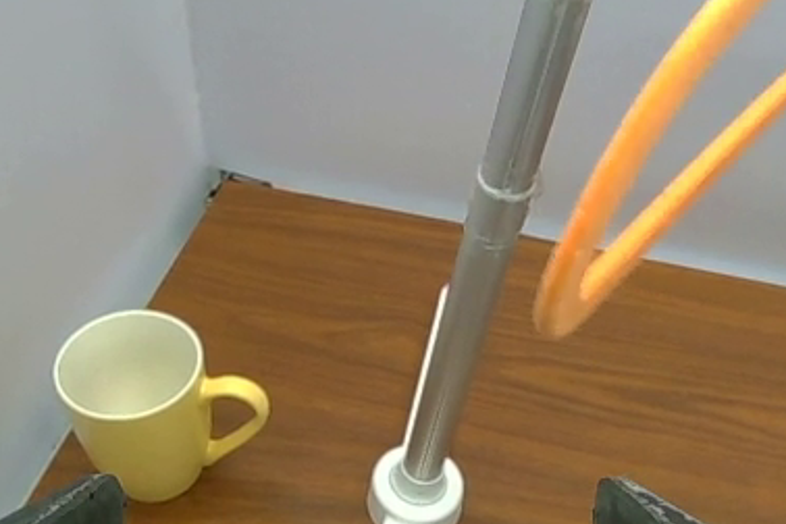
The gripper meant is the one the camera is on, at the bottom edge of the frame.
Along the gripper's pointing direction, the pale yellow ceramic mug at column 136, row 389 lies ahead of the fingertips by 24.0 centimeters.
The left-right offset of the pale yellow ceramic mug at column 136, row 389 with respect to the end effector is 15.3 centimeters to the left.
